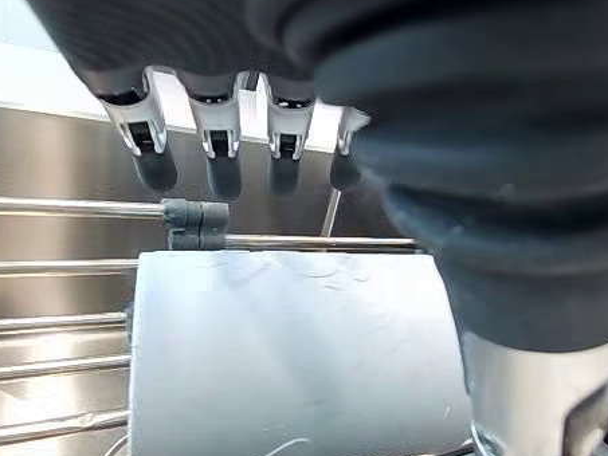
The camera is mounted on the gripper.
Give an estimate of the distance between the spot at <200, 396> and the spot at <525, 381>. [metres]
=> 0.079 metres.
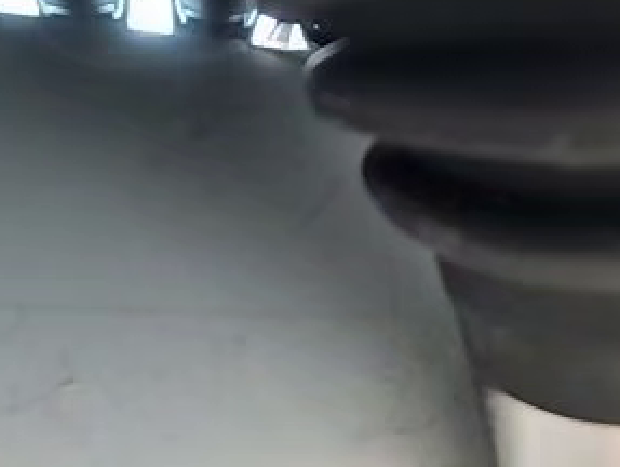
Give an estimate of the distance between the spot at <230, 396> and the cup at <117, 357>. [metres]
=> 0.014 metres.
